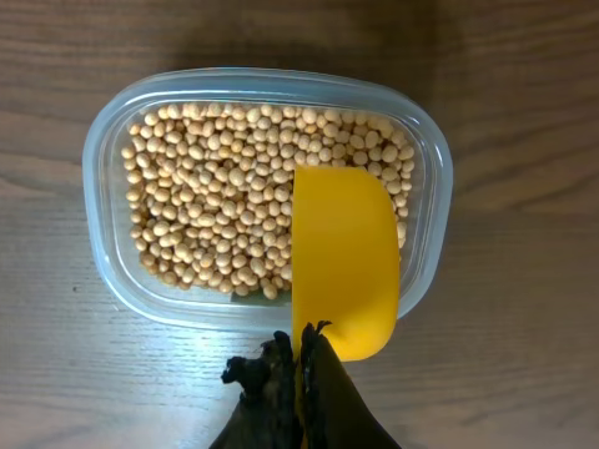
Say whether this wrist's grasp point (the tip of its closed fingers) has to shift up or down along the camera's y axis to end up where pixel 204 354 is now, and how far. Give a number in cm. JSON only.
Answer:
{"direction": "down", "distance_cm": 6.1}

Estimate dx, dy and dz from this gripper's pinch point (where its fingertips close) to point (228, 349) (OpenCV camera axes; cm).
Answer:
(-4.8, 5.7, 19.9)

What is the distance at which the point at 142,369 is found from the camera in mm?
297

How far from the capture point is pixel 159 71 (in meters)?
0.22

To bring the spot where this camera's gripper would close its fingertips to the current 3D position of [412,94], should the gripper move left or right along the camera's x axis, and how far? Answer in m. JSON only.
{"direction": "right", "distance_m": 0.069}

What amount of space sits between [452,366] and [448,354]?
0.01 m

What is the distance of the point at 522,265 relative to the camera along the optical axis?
10.94 inches

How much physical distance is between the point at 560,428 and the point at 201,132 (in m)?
0.36

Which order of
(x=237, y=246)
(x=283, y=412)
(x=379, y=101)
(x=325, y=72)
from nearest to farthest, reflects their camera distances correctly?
(x=283, y=412) → (x=379, y=101) → (x=237, y=246) → (x=325, y=72)

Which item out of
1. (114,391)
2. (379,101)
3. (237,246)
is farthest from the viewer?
(114,391)

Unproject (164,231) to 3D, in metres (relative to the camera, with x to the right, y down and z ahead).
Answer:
(-0.068, 0.003, 0.200)

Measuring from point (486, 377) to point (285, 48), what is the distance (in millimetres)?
275

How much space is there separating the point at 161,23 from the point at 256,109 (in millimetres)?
86

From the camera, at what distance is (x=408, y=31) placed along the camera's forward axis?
223mm

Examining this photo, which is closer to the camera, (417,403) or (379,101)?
(379,101)

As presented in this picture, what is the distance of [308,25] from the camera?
0.721ft

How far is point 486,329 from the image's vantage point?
0.30 meters

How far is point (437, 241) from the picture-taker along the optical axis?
0.628 feet

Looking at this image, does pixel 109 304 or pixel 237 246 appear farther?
pixel 109 304

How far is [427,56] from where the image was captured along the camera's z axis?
229 millimetres

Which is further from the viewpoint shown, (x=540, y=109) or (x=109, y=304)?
(x=109, y=304)

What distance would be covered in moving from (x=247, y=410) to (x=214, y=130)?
15.1 cm

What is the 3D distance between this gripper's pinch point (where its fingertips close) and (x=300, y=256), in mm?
31

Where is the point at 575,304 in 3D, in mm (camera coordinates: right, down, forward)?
(195, 57, 291)

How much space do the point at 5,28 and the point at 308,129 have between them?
0.581 ft

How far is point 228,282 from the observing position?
206 mm

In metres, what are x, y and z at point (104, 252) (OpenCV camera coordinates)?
(-0.091, 0.013, 0.185)
